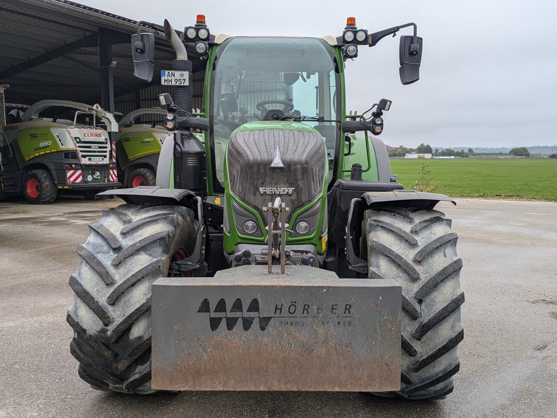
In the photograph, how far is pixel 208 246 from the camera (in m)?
3.76

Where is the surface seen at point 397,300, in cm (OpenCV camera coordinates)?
(53, 41, 220)

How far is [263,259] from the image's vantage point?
299cm

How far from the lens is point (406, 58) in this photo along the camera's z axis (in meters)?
3.78

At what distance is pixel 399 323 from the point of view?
2.21 meters

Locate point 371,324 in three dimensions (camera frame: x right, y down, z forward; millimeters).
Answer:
(418, 519, 2199)

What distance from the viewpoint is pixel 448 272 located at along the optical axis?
2.61m

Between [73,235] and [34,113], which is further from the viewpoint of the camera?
[34,113]

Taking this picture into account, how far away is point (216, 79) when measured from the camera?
13.2ft

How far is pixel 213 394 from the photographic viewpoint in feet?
9.66

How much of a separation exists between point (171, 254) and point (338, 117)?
1916mm

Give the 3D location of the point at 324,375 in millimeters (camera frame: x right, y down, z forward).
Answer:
(207, 753, 2211)

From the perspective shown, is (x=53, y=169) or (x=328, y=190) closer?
(x=328, y=190)

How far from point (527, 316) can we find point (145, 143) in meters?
14.2

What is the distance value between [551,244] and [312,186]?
728cm

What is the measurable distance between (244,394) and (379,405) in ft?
2.61

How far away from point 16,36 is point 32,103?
33.7ft

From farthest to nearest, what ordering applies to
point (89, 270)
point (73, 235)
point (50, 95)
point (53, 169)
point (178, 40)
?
point (50, 95) → point (53, 169) → point (73, 235) → point (178, 40) → point (89, 270)

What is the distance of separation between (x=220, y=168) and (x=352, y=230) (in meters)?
1.23

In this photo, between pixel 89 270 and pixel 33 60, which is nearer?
pixel 89 270

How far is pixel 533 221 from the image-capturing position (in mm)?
11672

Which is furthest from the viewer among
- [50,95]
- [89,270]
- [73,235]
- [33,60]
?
[50,95]

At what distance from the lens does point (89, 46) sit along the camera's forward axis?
1664 cm
